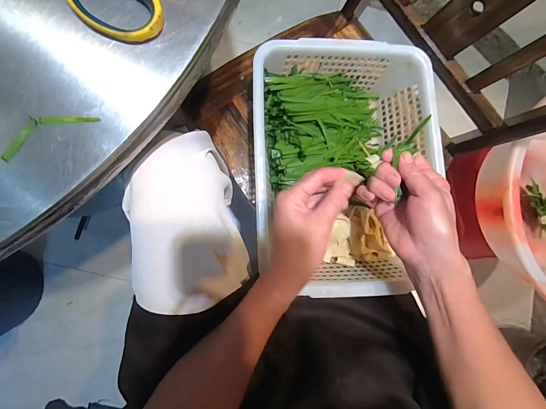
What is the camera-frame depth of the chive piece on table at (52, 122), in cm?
22.2
